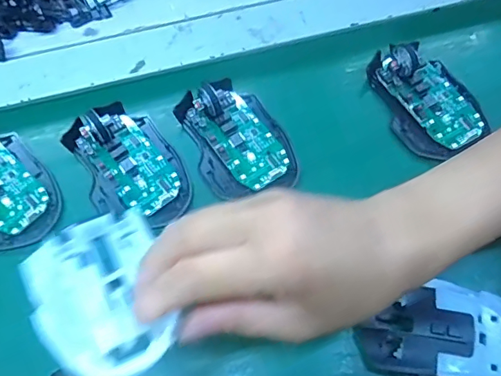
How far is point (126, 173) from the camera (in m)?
0.350
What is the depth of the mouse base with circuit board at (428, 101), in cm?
37.5
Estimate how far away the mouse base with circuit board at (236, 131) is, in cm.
36.3
